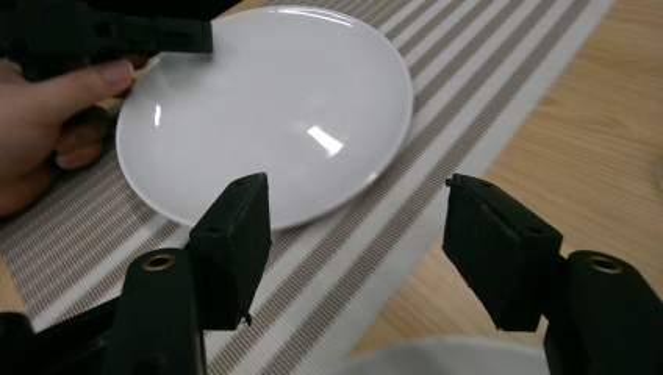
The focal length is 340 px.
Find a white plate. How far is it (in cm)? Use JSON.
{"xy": [274, 110], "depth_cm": 25.6}
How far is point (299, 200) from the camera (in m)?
0.191
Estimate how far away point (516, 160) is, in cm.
19.8
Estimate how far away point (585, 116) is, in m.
0.208
